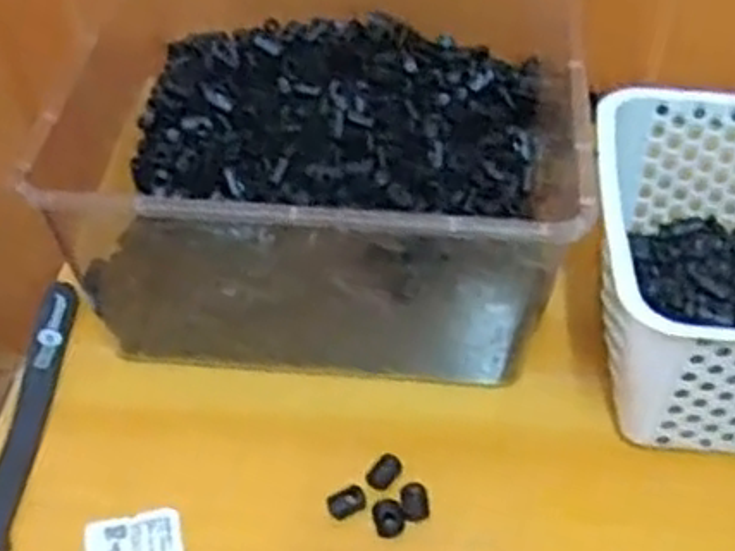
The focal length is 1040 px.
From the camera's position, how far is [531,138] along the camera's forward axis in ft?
2.306

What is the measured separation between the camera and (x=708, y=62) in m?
0.827

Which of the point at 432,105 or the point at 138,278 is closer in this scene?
the point at 138,278

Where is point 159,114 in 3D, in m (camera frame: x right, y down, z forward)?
(-0.138, -0.106, 0.697)

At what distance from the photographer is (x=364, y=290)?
2.161ft

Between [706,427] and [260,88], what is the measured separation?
36.6 centimetres

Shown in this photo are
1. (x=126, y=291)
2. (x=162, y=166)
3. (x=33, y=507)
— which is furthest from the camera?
(x=162, y=166)

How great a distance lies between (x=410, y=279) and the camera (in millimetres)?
662

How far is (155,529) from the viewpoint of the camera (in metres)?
0.551

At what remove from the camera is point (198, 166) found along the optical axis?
27.11 inches

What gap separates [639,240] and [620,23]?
21.8 cm

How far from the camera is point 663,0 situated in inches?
30.92

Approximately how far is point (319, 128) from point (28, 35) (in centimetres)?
47.0

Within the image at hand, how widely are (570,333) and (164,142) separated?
290mm

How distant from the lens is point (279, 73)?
28.40 inches

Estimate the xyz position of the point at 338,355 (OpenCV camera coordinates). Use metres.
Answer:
(-0.018, 0.051, 0.660)

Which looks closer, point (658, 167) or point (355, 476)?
point (355, 476)

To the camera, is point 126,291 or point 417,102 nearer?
point 126,291

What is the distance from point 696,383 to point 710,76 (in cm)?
38.6

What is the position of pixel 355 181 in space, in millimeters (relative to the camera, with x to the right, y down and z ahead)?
(-8, -63, 703)

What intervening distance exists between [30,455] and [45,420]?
2.6cm

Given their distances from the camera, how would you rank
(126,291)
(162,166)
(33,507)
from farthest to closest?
(162,166) > (126,291) > (33,507)

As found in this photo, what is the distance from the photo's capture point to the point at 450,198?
27.36 inches
